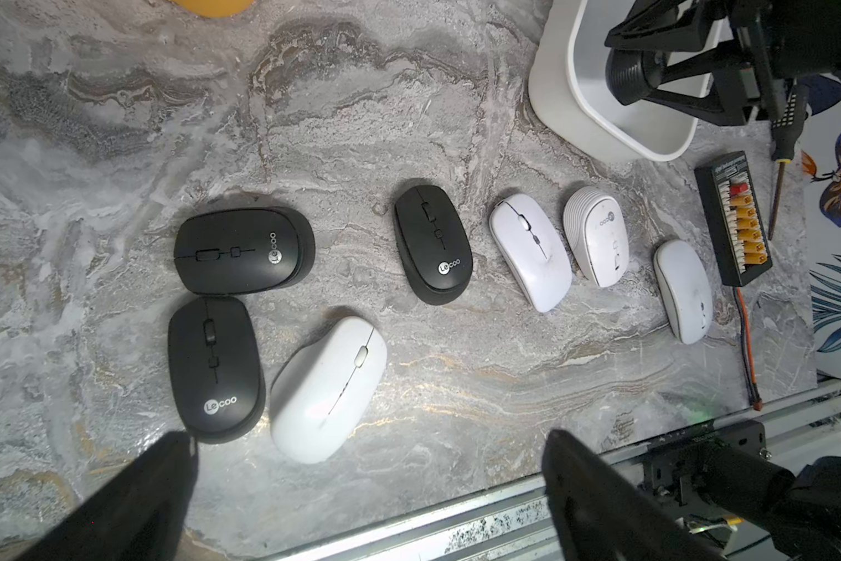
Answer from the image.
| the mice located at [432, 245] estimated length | 9.7 centimetres. |
